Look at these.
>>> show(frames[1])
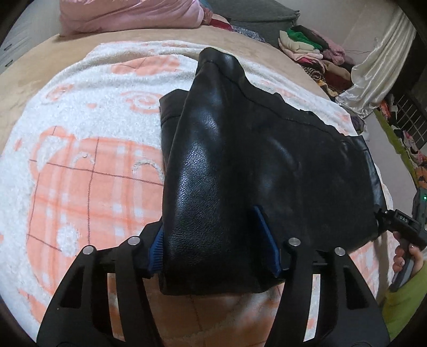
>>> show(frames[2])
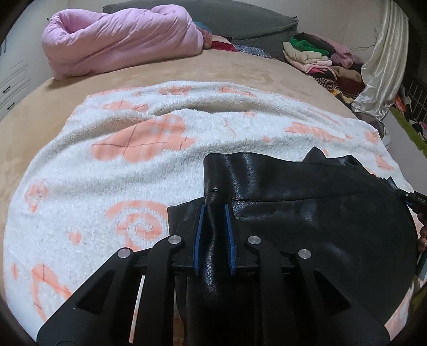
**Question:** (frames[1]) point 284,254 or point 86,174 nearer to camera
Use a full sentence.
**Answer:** In the depth comparison of point 284,254 and point 86,174, the closer one is point 284,254.

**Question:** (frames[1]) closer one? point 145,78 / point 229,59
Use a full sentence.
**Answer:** Of point 145,78 and point 229,59, the lower depth value goes to point 229,59.

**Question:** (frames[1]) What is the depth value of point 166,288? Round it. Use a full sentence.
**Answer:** Point 166,288 has a depth from the camera of 8 centimeters.

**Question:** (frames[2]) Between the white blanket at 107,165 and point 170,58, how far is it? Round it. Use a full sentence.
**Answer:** The real-world distance between point 170,58 and the white blanket at 107,165 is approximately 69 centimeters.

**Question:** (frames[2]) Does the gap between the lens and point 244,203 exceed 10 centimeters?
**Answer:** Yes.

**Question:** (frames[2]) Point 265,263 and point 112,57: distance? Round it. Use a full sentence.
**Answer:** The vector from point 265,263 to point 112,57 has a length of 76 centimeters.

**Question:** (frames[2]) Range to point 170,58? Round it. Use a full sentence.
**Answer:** Point 170,58 has a depth from the camera of 62 centimeters.

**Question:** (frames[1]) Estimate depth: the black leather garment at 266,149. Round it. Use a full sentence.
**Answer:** From the lens, the black leather garment at 266,149 is about 16 centimeters away.

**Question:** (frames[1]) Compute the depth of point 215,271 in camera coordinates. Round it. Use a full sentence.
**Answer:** Measured from the camera, point 215,271 is 8 centimeters away.

